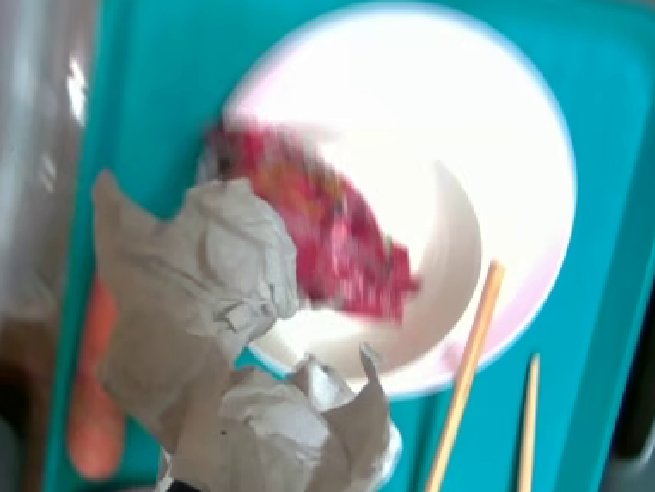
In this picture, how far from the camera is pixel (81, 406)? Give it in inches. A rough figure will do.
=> 10 in
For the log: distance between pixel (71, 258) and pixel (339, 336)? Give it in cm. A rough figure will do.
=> 14 cm
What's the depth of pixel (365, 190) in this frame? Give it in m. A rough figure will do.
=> 0.28 m
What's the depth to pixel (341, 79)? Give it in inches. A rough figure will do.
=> 11 in
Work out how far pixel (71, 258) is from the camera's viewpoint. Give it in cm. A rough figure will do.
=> 25 cm
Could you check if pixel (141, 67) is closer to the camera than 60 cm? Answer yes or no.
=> Yes
